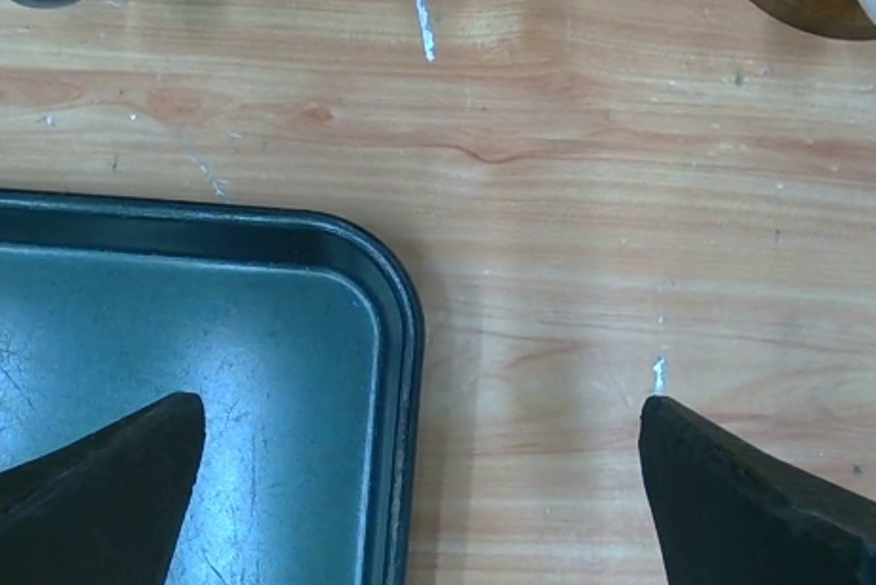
[request] How far do I need to slide sideways to line up with the black tray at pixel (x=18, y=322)? Roughly is fine. Write numbers in words.
[reply] Left: fourteen centimetres
[request] How far must the jaws travel forward to reach the level of the black tray? Roughly is fine. Write numbers in words.
[reply] Eight centimetres
